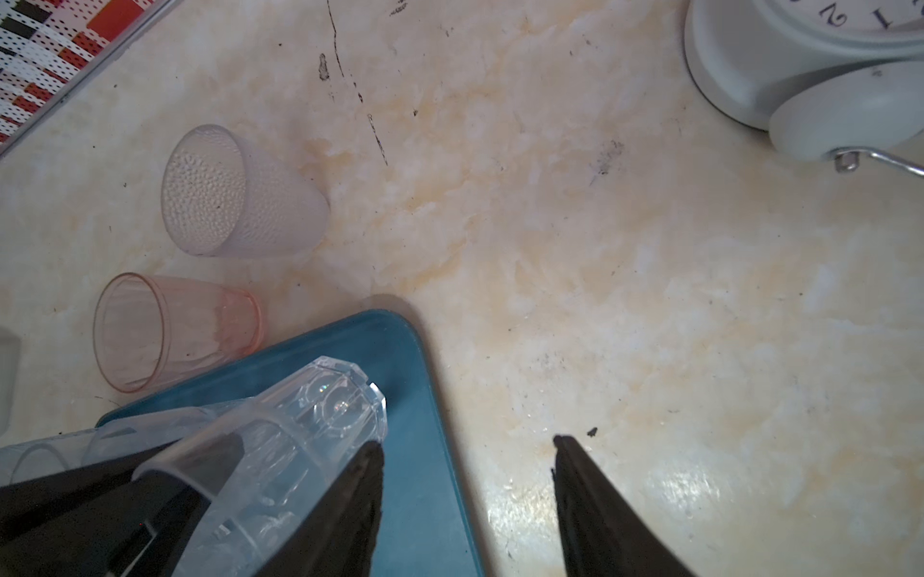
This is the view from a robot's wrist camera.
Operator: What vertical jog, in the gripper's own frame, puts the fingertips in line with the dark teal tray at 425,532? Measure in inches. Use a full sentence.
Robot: The TCP, moving up or down in the gripper's frame to center on the dark teal tray at 425,532, needs to go 6.1 inches down.
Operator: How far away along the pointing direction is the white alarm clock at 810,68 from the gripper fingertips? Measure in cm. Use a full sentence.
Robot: Moving straight along its axis, the tool tip reaches the level of the white alarm clock at 810,68 after 10.0 centimeters.
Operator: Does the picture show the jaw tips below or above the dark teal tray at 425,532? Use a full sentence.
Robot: In the picture, the jaw tips are above the dark teal tray at 425,532.
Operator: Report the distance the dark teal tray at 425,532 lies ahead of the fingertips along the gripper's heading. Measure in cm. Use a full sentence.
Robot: Only counting the approach direction, the dark teal tray at 425,532 is forward of the fingertip plane by 6.6 centimeters.
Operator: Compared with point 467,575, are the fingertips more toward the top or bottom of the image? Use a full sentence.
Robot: The fingertips are nearer the top of the image than point 467,575.
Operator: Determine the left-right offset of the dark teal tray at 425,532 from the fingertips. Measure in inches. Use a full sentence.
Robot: Taken left-right from the claw, the dark teal tray at 425,532 is located 1.1 inches to the left.
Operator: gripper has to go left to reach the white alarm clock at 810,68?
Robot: No.
